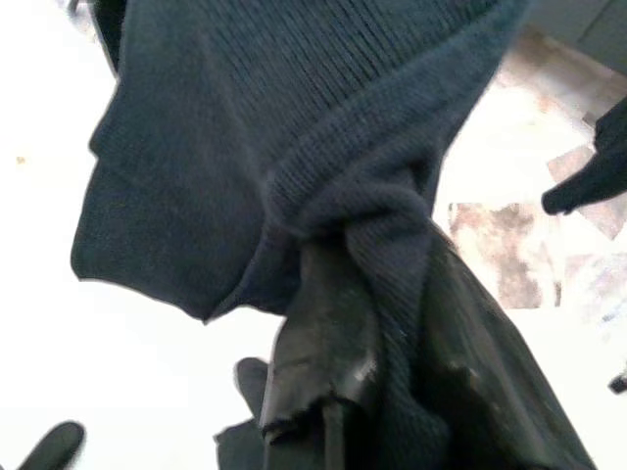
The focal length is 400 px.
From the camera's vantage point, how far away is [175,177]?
11.6 cm

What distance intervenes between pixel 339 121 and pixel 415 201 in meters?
0.017

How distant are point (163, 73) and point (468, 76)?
6.9 centimetres

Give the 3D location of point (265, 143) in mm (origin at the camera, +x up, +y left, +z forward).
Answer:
(15, 9, 70)

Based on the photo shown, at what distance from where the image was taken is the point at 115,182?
11.9 cm

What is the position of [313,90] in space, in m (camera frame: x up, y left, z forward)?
(0.022, 0.000, 0.063)

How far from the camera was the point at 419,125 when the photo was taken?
6.1 centimetres

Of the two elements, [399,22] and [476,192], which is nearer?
[399,22]

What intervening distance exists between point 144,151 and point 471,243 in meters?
0.930

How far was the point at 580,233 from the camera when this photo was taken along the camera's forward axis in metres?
1.019

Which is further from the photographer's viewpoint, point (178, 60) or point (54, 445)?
point (54, 445)

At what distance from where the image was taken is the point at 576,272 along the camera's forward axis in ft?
3.136

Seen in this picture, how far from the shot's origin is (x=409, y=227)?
6.0 centimetres

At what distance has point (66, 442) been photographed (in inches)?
25.94

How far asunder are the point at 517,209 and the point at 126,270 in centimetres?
106.5

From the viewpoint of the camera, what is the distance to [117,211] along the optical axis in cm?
12.3

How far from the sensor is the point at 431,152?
6.2cm

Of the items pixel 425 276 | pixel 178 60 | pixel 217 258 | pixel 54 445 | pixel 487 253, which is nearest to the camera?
pixel 425 276

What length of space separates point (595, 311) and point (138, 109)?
1.088 metres

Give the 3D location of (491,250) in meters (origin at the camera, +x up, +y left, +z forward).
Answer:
(-0.046, -0.421, 0.942)

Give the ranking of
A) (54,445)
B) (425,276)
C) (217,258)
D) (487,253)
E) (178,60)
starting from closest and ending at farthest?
(425,276) < (178,60) < (217,258) < (54,445) < (487,253)
